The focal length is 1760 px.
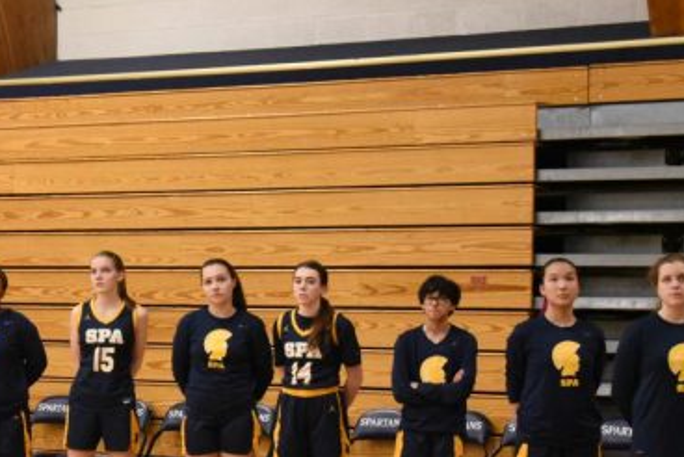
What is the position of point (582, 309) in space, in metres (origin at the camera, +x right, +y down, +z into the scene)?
(1.45, 0.49, 10.88)

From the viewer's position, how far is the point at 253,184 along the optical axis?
11615mm

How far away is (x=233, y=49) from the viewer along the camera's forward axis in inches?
481

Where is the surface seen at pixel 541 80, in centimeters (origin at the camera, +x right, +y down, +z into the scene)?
(120, -89, 1084)

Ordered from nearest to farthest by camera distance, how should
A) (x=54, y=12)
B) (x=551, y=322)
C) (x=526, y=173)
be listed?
(x=551, y=322), (x=526, y=173), (x=54, y=12)

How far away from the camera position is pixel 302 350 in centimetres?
863

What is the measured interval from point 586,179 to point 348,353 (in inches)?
106

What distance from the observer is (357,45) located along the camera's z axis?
38.5 feet

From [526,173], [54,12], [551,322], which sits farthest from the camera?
[54,12]

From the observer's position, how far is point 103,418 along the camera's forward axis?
9.01m

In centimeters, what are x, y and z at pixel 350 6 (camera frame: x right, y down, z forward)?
(5, -148, 1188)

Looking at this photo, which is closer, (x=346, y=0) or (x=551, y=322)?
(x=551, y=322)

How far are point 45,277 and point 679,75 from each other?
457 centimetres

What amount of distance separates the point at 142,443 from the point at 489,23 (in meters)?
3.56

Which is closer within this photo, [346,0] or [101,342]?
[101,342]

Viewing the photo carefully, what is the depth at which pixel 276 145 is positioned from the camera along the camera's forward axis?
1156 cm

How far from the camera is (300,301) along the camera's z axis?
8.47 metres

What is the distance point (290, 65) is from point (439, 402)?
3.62 meters

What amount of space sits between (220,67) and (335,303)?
5.90 feet

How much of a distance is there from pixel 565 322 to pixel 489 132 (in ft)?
9.96

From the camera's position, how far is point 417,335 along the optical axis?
8.69m

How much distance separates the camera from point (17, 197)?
12372 mm

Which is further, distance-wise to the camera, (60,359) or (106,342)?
(60,359)
